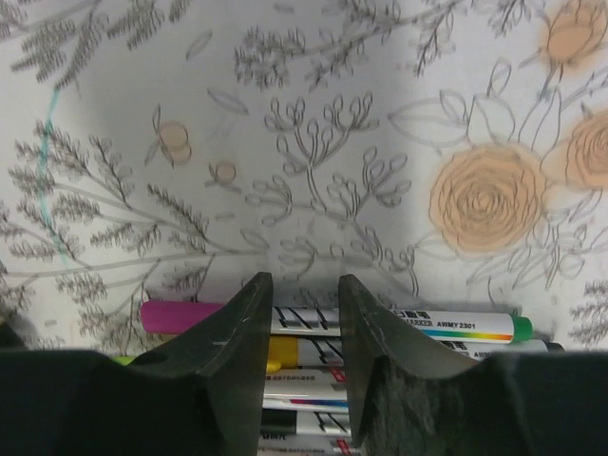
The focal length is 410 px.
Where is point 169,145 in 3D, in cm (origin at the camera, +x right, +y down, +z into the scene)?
(-4.4, -2.7, 13.6)

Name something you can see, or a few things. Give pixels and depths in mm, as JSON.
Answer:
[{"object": "magenta cap", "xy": [181, 315], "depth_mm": 152}]

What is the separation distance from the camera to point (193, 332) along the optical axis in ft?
0.301

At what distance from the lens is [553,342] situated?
15.7cm

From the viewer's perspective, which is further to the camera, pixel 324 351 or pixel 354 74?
pixel 324 351

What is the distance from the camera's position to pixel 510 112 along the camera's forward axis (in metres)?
0.130

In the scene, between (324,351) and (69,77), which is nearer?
(69,77)

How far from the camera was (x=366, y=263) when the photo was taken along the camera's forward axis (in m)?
0.148

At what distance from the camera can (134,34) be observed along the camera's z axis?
0.126 metres

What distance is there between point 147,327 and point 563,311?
0.157 meters

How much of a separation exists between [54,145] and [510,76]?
149 millimetres

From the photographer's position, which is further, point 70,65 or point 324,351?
point 324,351

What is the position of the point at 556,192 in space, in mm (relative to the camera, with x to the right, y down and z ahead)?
(86, -12, 138)

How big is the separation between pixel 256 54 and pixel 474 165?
0.259ft

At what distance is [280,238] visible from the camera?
0.146 meters

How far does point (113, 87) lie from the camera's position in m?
0.131

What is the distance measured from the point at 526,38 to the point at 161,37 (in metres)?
0.111

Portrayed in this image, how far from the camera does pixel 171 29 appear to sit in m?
0.125
